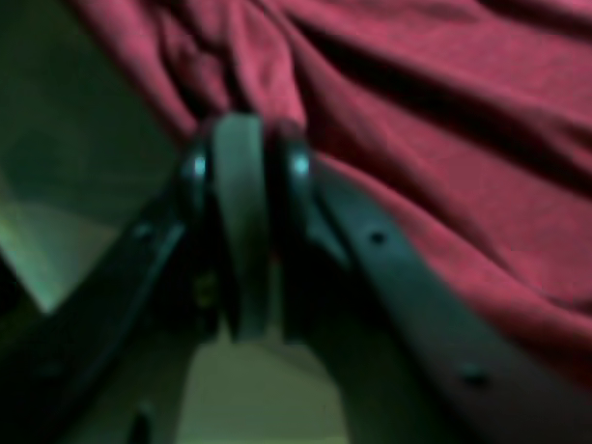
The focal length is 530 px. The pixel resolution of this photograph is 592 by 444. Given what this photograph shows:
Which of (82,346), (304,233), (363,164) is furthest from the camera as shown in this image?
(363,164)

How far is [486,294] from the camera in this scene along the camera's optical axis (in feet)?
0.603

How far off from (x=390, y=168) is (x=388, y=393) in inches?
5.28

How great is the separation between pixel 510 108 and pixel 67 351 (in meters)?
0.202

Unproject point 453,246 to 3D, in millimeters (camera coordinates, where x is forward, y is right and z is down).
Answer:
(189, 54, 8)

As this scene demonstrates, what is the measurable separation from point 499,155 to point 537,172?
1.6cm

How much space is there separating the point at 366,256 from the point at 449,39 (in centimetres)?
18.9

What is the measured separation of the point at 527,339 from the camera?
18.3cm

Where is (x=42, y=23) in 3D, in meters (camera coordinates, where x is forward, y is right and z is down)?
(0.229, -0.115, -0.090)

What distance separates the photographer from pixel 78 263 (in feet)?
0.668

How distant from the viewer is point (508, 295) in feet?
0.605

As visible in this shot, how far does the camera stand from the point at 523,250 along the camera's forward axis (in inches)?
8.19

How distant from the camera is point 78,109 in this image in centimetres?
22.1

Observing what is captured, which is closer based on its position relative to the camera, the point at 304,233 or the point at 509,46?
the point at 304,233

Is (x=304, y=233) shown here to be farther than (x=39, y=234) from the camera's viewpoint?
No

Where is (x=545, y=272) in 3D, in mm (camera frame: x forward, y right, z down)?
(206, 93, 19)

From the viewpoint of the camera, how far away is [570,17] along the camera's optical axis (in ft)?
0.782

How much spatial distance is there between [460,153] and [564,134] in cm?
4.2

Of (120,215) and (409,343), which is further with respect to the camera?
(120,215)

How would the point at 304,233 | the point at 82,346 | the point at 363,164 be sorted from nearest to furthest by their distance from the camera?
the point at 82,346 → the point at 304,233 → the point at 363,164

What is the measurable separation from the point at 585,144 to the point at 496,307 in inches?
3.38

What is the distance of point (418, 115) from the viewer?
22.1cm

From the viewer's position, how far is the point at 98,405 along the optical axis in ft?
0.185
